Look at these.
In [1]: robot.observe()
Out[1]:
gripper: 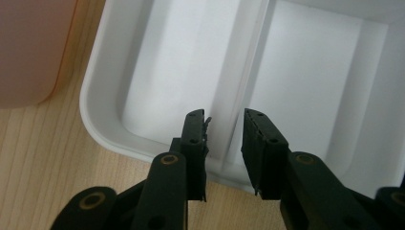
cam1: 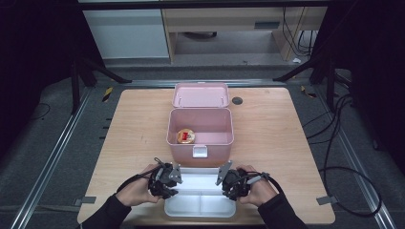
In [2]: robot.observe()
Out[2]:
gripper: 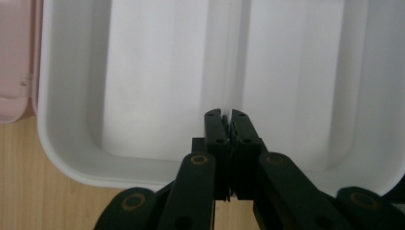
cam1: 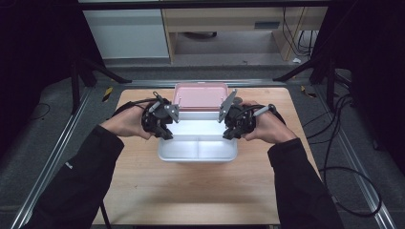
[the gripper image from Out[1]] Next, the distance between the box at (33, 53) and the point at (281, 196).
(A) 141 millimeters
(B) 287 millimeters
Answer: A
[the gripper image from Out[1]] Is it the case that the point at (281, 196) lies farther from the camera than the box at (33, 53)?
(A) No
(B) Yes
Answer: A
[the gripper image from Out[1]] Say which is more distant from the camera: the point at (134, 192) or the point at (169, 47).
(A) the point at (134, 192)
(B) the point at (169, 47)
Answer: B
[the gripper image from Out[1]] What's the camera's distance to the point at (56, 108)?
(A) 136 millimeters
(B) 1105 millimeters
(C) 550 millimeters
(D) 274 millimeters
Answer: A
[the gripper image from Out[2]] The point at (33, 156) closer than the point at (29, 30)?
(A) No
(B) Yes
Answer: A
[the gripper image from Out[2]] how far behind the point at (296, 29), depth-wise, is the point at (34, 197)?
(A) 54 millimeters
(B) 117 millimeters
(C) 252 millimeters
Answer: B
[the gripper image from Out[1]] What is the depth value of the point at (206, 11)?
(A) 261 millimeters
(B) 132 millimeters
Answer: B
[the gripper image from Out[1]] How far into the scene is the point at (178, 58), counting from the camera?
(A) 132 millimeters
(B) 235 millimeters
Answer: A
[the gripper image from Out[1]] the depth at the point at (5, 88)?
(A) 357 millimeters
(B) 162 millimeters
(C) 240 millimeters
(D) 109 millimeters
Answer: D
